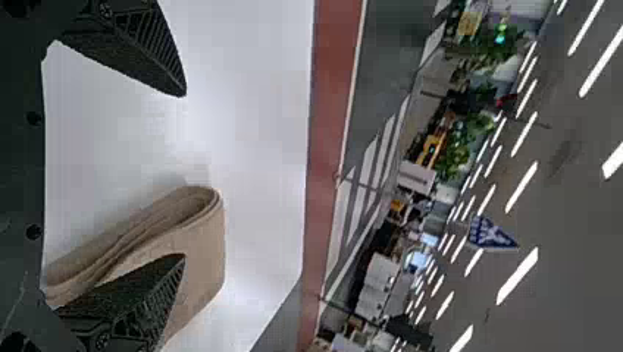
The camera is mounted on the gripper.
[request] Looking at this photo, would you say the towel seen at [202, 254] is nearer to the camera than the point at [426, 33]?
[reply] Yep
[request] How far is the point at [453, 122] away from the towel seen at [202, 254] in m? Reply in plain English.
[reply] In the real scene, the point at [453, 122] and the towel seen at [202, 254] are separated by 10.87 m, point to point.
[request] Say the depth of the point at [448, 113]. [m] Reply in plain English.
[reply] The distance from the camera to the point at [448, 113] is 10.18 m.
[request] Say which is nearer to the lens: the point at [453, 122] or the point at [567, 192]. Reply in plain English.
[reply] Looking at the point at [453, 122] and the point at [567, 192], the camera sits closer to the point at [567, 192].
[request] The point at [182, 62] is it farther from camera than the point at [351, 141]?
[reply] Nope
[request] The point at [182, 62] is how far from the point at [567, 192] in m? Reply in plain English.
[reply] Measured in 3D, the distance from the point at [567, 192] to the point at [182, 62] is 5.16 m.
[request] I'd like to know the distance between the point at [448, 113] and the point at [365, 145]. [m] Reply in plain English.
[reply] distance from the point at [448, 113] to the point at [365, 145] is roughly 7.08 m
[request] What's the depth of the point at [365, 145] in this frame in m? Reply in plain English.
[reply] The point at [365, 145] lies at roughly 4.33 m from the camera.
